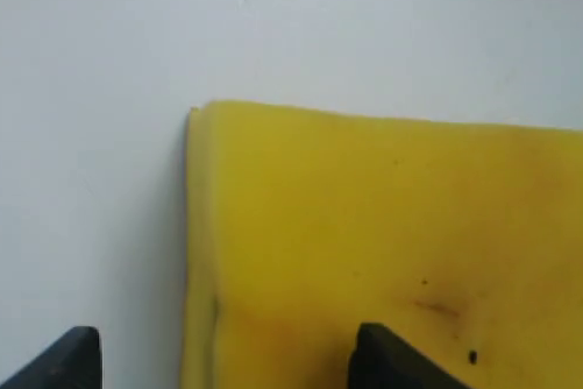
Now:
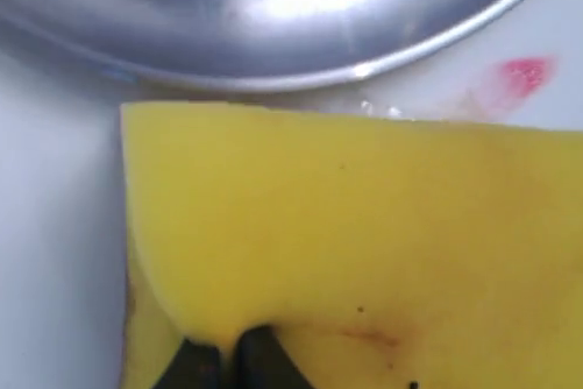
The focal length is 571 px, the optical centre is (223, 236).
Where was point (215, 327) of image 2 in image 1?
moved
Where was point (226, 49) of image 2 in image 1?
out of view
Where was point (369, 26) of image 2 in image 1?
out of view
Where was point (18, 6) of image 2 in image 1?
out of view
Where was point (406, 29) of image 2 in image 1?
out of view
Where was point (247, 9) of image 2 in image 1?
out of view
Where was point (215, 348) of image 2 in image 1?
on the gripper
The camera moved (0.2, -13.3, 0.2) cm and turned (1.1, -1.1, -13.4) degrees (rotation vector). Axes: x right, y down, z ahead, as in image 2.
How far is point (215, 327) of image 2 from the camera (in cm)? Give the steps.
Match in image 1: it moved, so can't triangulate
Depth by eye ≈ 11.5 cm
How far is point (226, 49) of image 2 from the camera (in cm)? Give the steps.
Match in image 1: out of view, so can't triangulate
Depth by eye ≈ 15.6 cm
